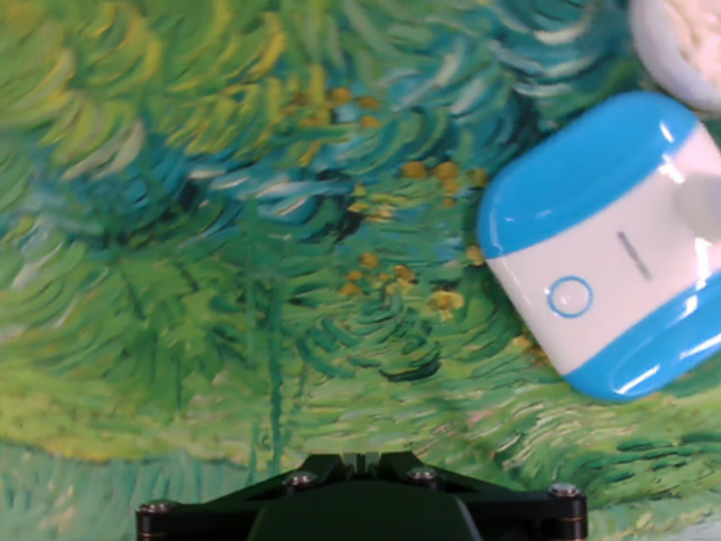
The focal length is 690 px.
I'd like to know the width of the button. In cm, please.
=> around 2.7 cm
